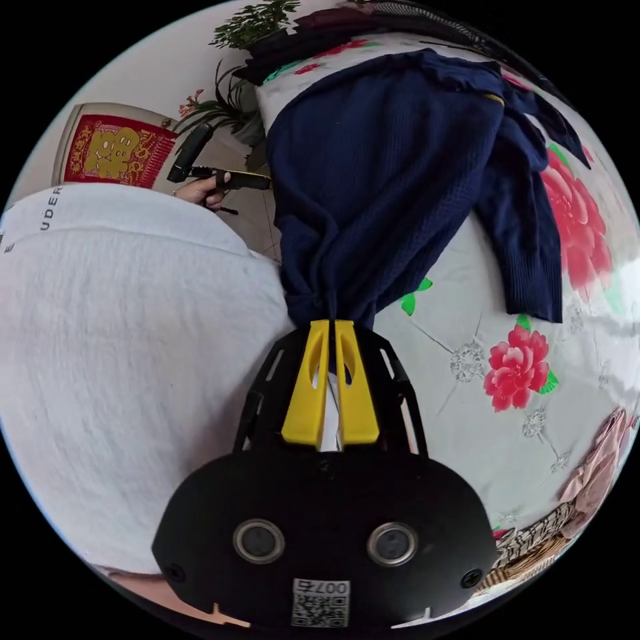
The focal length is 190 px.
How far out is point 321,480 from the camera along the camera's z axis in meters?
0.042

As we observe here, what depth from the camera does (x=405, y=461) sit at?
0.045 m

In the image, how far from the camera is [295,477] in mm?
43

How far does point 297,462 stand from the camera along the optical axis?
47 mm

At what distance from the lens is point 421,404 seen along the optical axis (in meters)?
0.168

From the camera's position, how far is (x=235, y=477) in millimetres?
41

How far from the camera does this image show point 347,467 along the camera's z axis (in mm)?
45

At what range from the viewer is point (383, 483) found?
40mm

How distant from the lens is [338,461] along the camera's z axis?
0.047 m

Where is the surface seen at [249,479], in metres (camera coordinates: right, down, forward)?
(-0.021, 0.044, 0.041)
